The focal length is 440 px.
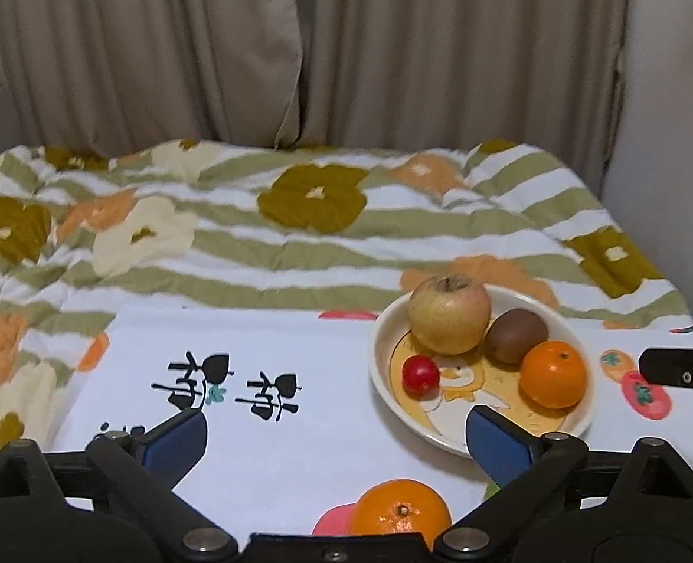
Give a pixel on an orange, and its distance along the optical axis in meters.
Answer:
[553,373], 0.311 meters

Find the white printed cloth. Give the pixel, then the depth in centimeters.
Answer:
[283,452], 30.3 centimeters

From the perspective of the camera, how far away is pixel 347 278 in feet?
2.561

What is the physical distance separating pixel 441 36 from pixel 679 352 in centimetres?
125.5

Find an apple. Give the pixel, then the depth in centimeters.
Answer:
(449, 313), 34.6 centimeters

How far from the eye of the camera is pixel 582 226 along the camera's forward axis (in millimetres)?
941

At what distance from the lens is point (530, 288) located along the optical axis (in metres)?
0.747

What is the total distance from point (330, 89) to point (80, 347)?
987 mm

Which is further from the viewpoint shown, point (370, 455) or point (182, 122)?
point (182, 122)

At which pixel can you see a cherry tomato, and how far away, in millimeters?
(420, 375), 332 millimeters

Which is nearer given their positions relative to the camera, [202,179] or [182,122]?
[202,179]

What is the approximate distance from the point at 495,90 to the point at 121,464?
142.8cm

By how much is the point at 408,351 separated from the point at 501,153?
3.063 feet

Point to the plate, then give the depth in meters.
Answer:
(587, 405), 0.299 meters

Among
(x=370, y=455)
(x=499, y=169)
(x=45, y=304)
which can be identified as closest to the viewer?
(x=370, y=455)

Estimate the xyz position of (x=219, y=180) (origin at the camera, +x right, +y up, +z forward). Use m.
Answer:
(-0.342, 0.277, 1.138)

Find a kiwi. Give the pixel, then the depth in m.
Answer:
[516,333], 0.358 m

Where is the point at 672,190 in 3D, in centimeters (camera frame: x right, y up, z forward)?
(89.8, 26.7, 95.2)

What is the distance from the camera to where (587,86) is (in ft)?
3.863

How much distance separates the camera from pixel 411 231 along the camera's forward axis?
34.34 inches

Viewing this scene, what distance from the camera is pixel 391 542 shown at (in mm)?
59

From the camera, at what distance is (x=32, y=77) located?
1.143m

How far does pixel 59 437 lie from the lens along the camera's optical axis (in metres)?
0.291
